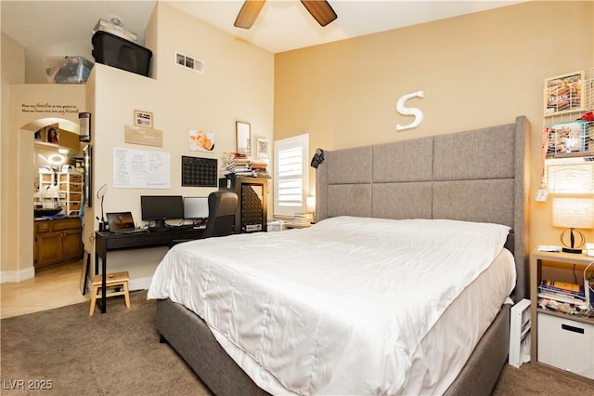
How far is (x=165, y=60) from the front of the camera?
3496 mm

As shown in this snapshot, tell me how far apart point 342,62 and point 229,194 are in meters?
2.36

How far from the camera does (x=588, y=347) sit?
5.72ft

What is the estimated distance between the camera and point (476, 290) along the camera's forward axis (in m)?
1.41

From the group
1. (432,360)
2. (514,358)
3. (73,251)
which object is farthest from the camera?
(73,251)

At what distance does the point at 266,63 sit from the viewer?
4539mm

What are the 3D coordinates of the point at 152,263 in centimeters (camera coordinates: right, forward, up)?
(-185, 357, -84)

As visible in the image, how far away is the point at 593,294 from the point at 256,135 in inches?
158

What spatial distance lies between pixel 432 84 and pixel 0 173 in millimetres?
5492

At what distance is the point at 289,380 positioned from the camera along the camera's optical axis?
0.99m

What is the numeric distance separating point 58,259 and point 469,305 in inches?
238

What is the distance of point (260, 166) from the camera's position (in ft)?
13.3

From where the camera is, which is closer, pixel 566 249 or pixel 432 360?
pixel 432 360

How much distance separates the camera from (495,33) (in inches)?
99.7

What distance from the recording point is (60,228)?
15.8 ft

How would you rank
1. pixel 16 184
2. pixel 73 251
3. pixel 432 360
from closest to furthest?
1. pixel 432 360
2. pixel 16 184
3. pixel 73 251

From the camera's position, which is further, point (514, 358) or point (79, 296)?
point (79, 296)

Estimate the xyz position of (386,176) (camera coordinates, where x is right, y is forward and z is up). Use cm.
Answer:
(99, 307, 24)

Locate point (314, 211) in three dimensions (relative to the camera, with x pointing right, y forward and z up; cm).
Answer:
(24, 386, -19)

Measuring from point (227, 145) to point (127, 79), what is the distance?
55.8 inches

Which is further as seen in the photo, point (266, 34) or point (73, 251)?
point (73, 251)

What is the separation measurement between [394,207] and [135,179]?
3.01 m

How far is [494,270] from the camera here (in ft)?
5.73
